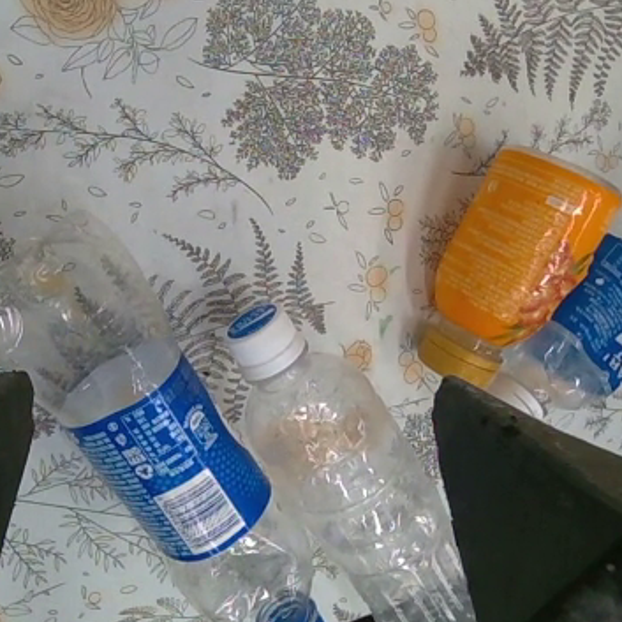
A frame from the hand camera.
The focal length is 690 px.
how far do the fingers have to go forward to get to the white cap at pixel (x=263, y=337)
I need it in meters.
0.09 meters
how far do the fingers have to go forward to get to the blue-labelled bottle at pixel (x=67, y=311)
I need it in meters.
0.11 meters
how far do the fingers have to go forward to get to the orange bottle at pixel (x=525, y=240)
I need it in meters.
0.14 meters
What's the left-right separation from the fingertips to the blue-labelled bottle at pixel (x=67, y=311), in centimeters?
left: 7 centimeters
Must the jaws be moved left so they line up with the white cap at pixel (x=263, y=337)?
no
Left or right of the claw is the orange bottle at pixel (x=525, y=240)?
right
